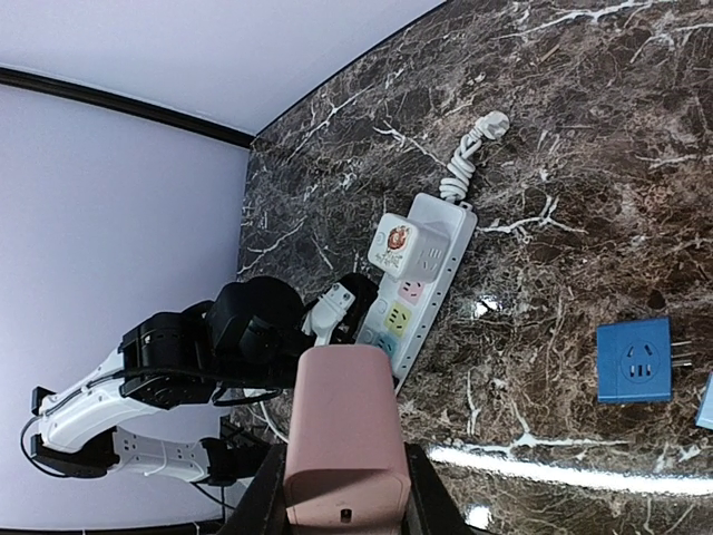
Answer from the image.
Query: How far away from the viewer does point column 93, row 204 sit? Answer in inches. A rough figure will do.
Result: 28 inches
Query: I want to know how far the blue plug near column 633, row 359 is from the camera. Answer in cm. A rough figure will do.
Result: 21 centimeters
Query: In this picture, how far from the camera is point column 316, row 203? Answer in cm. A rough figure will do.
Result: 66 centimeters
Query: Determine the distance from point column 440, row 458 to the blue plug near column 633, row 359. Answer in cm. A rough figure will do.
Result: 25 centimeters
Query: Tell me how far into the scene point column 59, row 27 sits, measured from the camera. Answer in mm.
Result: 493 millimeters
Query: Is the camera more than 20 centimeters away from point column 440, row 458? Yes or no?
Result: yes
